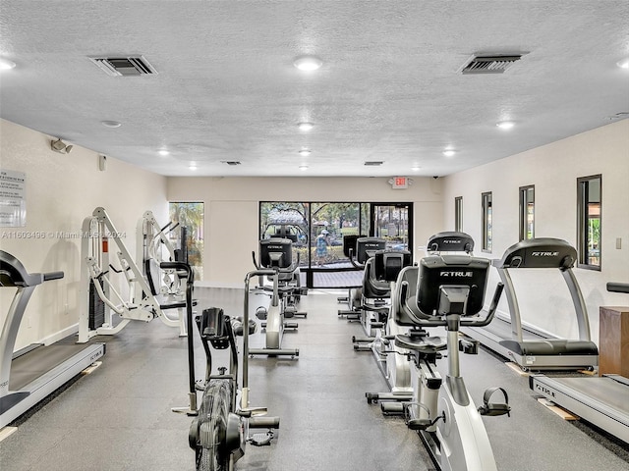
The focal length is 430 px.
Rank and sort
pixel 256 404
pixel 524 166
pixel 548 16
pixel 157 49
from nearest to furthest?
1. pixel 548 16
2. pixel 157 49
3. pixel 256 404
4. pixel 524 166

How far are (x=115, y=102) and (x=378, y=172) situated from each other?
19.0 ft

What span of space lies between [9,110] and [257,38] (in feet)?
9.81

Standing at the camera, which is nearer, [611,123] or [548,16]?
[548,16]

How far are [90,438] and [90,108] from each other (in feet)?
9.02

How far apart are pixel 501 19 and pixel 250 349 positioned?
3.93 m

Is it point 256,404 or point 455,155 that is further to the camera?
point 455,155

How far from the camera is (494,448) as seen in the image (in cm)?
290

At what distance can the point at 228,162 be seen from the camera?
288 inches

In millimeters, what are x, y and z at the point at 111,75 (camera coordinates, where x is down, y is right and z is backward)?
(-1113, -1405, -2963)

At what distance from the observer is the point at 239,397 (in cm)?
309

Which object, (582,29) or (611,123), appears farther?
(611,123)

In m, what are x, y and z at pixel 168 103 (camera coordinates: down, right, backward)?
(-1.14, -1.26, -3.69)

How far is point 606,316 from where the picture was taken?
3930mm

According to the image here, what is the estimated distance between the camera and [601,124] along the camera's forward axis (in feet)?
14.7

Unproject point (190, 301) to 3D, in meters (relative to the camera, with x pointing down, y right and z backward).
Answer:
(0.41, -0.77, -2.65)

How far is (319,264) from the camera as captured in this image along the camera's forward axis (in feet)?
32.4

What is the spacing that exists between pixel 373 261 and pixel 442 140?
1901 mm

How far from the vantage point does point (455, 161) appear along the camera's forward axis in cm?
714

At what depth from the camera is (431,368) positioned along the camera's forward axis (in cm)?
290

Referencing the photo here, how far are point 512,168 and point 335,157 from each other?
2694mm

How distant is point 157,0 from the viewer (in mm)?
1969

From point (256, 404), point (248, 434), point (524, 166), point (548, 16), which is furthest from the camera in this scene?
point (524, 166)
